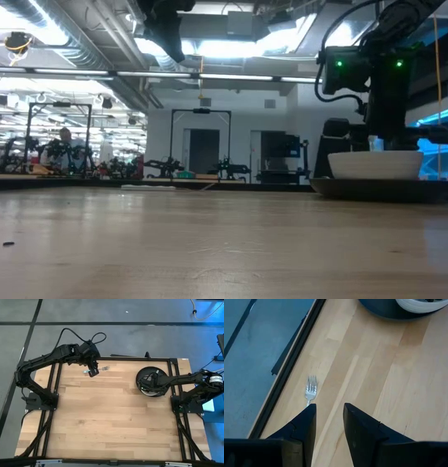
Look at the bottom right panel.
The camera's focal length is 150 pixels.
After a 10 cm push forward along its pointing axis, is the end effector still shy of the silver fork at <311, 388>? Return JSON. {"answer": true}
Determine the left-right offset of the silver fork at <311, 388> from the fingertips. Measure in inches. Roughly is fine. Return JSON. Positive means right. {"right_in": -1}
